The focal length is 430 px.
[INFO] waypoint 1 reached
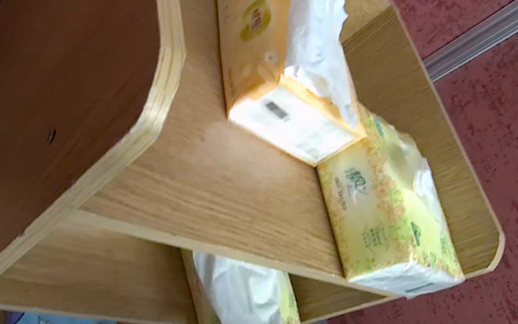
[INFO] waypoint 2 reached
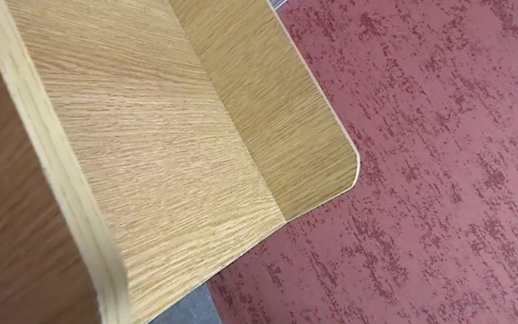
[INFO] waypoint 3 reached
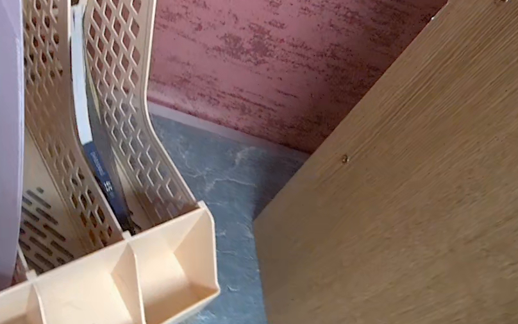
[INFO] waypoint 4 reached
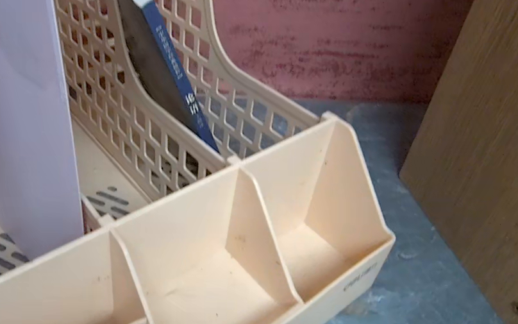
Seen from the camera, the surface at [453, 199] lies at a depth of 14.0 inches.
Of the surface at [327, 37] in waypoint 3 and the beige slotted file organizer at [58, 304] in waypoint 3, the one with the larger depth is the surface at [327, 37] in waypoint 3.
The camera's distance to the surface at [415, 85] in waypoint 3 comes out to 13.8 inches.
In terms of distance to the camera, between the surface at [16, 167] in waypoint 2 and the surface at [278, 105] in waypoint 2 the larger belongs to the surface at [278, 105] in waypoint 2.
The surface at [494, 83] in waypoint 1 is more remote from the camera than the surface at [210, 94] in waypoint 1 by 22.0 inches.
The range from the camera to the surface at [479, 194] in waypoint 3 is 11.5 inches.
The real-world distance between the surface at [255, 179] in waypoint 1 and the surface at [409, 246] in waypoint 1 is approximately 4.1 inches.
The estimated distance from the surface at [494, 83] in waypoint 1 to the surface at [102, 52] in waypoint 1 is 32.5 inches.
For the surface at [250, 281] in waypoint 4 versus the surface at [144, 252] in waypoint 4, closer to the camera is the surface at [144, 252] in waypoint 4.
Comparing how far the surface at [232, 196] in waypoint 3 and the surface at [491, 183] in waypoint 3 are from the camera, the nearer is the surface at [491, 183] in waypoint 3.
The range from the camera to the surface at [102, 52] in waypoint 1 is 6.7 inches.
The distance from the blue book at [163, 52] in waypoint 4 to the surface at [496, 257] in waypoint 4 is 9.8 inches.
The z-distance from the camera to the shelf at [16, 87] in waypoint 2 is 3.6 inches.
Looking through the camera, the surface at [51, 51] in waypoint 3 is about 14.1 inches away.
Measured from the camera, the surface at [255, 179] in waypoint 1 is 11.6 inches away.
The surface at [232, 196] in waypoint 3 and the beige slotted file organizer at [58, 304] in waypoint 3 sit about 10.1 inches from each other.
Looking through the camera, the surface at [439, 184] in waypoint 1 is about 15.7 inches away.
